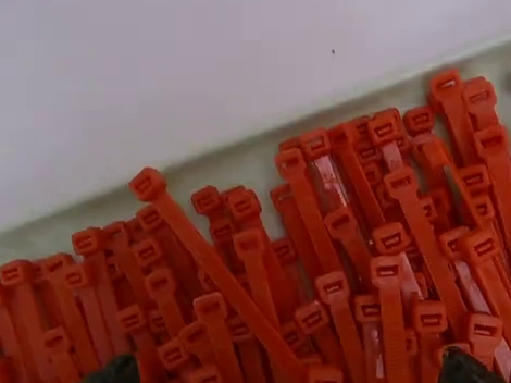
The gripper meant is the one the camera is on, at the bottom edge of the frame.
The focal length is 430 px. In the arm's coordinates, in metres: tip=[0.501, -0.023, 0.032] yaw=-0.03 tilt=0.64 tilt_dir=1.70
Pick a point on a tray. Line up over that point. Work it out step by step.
Tray: pixel (246, 162)
Where the gripper would land: (301, 354)
Gap right in the image ≈ -0.020 m
Gap up in the image ≈ 0.062 m
Image right, in the arm's axes = (cos(yaw), sin(yaw)) = (cos(-0.03), sin(-0.03)) = (1.000, -0.030)
Image up, in the arm's axes = (-sin(yaw), cos(yaw)) = (0.030, 1.000)
Move = gap right * image right + gap up * image up = -0.020 * (1.000, -0.030) + 0.062 * (0.030, 1.000) = (-0.018, 0.063) m
Target = tip + move = (0.501, -0.023) + (-0.018, 0.063) = (0.483, 0.040) m
Length of the move = sqrt((-0.018)^2 + 0.063^2) = 0.066 m
Already lined up (within 0.02 m)? 0.066 >= 0.02, so no
